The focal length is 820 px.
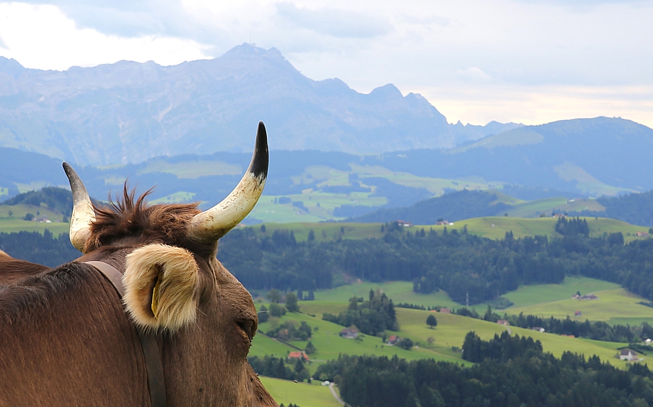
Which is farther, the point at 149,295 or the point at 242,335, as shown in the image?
the point at 242,335

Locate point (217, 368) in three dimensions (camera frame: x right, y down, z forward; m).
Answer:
(-0.58, 0.88, 4.34)

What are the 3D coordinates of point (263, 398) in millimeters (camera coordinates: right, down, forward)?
(-382, 1182, 4923)

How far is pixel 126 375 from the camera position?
384 cm

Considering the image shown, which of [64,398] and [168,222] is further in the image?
[168,222]

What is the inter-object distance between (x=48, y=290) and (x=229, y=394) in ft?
3.82

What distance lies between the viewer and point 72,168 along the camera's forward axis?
18.1 ft

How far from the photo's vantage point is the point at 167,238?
4.26 meters

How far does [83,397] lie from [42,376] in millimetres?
207

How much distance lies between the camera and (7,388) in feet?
11.1

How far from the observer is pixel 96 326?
3826mm

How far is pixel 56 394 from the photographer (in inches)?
139

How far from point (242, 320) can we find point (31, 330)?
1.20 m

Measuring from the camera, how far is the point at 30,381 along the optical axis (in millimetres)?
3494

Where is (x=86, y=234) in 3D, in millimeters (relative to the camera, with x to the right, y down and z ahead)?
(-1360, 178, 4685)

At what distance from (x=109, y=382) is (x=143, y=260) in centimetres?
64

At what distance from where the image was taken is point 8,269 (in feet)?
14.2

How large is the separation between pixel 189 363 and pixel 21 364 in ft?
2.91

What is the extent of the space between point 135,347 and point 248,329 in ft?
2.64

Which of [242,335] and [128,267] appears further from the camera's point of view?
[242,335]
